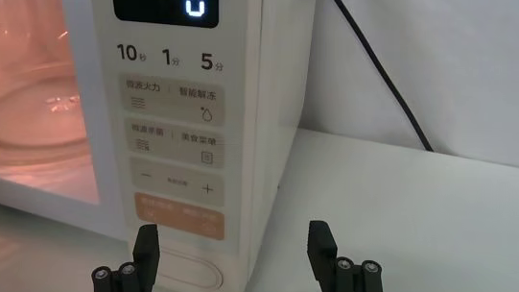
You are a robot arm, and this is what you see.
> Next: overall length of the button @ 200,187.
5.8 cm.
